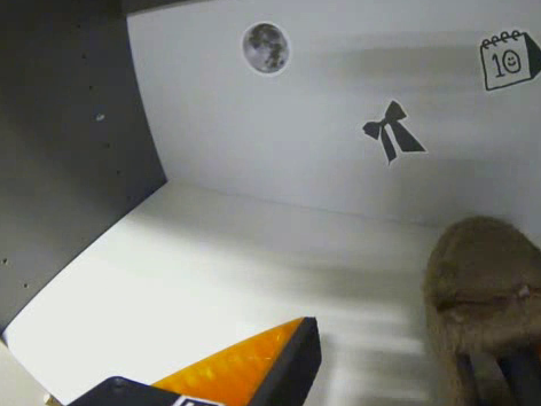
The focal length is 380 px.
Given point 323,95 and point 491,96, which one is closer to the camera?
point 491,96

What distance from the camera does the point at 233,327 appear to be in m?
0.236

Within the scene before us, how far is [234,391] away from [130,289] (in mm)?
209

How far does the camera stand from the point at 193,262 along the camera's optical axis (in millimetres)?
300

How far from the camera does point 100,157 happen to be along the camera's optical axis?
0.327 meters

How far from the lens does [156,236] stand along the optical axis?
1.106ft

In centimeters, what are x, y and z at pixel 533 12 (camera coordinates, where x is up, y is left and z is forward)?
(12.5, -14.2, 14.1)

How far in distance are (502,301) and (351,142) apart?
0.177 metres

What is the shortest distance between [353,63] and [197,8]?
5.65 inches

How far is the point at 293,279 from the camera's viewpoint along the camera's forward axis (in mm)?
264

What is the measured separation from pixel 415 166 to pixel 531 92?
104 millimetres

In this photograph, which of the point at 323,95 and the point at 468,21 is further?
the point at 323,95

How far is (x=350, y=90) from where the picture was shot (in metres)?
0.236

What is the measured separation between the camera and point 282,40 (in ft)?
0.781

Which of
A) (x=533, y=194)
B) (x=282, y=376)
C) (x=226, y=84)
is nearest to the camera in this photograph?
(x=282, y=376)

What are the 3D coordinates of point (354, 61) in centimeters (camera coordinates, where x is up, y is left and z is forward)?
(10.6, -5.1, 22.1)

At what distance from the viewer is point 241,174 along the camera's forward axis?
0.344 meters

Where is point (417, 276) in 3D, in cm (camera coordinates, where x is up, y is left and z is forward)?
(-6.1, -9.9, 23.7)

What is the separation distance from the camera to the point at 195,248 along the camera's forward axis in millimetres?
315

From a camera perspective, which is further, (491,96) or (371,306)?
(371,306)

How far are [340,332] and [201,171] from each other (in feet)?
0.750

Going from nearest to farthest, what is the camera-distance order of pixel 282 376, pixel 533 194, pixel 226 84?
1. pixel 282 376
2. pixel 533 194
3. pixel 226 84

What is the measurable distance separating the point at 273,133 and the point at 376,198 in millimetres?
103
